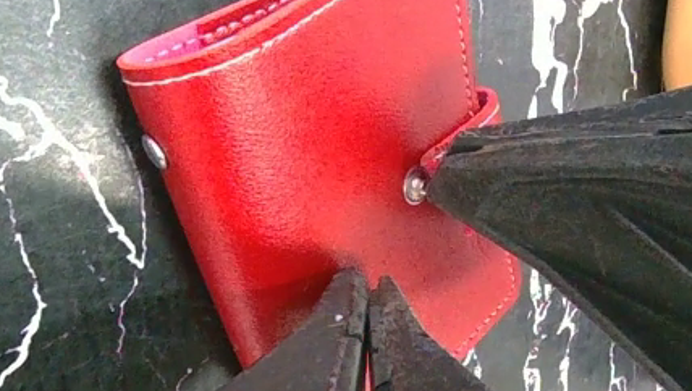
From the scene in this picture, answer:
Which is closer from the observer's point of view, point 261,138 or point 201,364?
point 261,138

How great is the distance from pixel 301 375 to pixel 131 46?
65 mm

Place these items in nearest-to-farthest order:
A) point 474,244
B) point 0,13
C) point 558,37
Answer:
point 0,13, point 474,244, point 558,37

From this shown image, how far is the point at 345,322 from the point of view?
4.44 inches

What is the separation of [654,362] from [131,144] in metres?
0.11

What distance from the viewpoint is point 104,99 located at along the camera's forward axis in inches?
4.69

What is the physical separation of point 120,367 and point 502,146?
0.275 feet

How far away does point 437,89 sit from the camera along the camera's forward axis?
0.15 metres

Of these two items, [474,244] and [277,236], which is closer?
[277,236]

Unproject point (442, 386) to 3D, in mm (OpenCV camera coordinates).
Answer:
(12, 24, 86)

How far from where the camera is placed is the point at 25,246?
0.12m

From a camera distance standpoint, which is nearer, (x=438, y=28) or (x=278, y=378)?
(x=278, y=378)

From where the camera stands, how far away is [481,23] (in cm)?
18.2

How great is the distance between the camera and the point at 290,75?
11.9 cm

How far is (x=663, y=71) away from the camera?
0.837 feet

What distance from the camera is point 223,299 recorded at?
133mm

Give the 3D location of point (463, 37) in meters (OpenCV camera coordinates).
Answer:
(0.025, -0.034, 0.150)

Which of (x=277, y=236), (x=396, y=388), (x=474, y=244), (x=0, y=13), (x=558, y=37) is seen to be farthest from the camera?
(x=558, y=37)

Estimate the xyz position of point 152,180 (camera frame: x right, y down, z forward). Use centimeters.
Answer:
(-3.5, -0.3, 12.8)

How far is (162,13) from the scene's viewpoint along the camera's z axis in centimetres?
12.3

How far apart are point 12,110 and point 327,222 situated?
58mm

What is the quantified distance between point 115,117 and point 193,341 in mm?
48

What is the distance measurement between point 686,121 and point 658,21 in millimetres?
154
